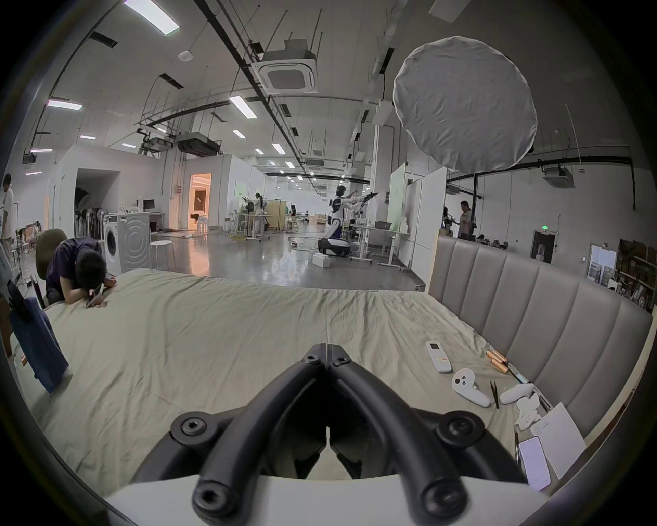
**Question:** How far away from the viewer does pixel (490, 290) sit in m? Tell me briefly.
**Answer:** Close to 0.57 m.

**Question:** How far away from the viewer does pixel (335, 239) sit in m? Tell me briefly.
**Answer:** Close to 4.22 m.

**Question:** How far away from the viewer does pixel (408, 208) sit in m? Tell me briefly.
**Answer:** Close to 3.79 m.

**Question:** How far away from the viewer does pixel (271, 100) sit in m? Tell me briefly.
**Answer:** Close to 4.06 m.

